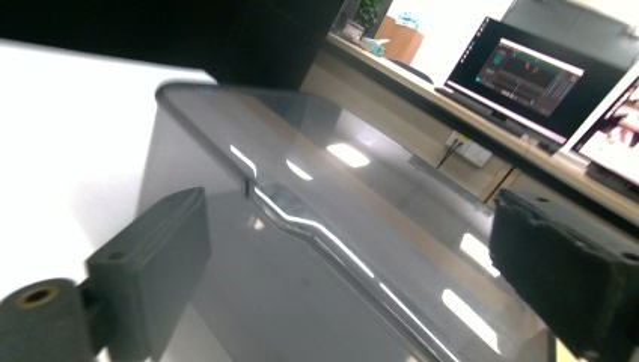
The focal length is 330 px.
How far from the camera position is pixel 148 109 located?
36.5 cm

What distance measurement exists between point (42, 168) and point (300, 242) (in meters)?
0.215

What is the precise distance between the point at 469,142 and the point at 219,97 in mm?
1270

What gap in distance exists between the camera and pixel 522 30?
144.8cm

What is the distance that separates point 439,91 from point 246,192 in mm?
1576

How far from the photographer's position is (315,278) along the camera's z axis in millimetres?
133

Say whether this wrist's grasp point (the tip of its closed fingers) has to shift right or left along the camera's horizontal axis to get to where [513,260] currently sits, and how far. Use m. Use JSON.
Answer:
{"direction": "right", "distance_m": 0.040}

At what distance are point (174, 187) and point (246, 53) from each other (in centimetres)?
139.0

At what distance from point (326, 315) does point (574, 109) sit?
1.681 metres

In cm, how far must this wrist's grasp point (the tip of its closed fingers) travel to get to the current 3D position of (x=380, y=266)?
3.4

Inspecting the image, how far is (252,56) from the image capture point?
1420 mm

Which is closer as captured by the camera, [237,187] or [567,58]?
[237,187]

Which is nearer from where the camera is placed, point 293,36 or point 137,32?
point 137,32

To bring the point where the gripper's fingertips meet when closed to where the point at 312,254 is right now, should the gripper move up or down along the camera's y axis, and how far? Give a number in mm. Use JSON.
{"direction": "down", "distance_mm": 23}

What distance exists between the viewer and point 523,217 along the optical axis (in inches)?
3.04

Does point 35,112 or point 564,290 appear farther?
point 35,112

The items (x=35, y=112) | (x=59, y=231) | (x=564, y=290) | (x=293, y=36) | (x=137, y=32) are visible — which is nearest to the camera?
(x=564, y=290)

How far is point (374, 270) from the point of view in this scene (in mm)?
124

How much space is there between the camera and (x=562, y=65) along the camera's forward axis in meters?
1.381

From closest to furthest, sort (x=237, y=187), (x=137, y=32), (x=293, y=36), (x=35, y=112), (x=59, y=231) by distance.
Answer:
(x=237, y=187) < (x=59, y=231) < (x=35, y=112) < (x=137, y=32) < (x=293, y=36)

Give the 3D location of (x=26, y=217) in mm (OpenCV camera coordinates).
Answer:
(-175, 23, 195)

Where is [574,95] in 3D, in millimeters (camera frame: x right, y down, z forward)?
(1078, -356, 1367)

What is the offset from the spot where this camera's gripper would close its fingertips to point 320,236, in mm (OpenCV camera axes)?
(-8, 16, 18)

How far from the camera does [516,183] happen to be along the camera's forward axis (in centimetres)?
125.7

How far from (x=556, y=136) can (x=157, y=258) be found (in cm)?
174.4

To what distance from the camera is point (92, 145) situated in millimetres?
274

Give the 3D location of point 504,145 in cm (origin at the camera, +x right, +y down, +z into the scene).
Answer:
(53.7, -10.1, 94.4)
